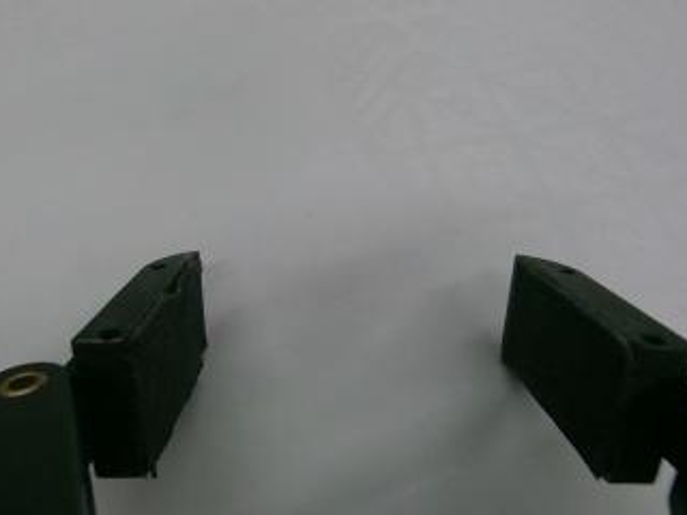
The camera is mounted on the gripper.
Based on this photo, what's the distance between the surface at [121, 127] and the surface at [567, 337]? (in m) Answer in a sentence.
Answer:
From the surface at [121, 127] to the surface at [567, 337] it is 0.176 meters.
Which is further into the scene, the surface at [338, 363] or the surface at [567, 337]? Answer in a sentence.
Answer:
Comparing the surface at [338, 363] with the surface at [567, 337], the object at greater depth is the surface at [338, 363].
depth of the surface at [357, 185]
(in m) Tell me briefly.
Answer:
The camera depth at the surface at [357, 185] is 0.182 meters.
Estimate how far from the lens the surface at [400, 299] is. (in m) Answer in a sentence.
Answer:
From where the picture was taken, the surface at [400, 299] is about 0.162 meters away.
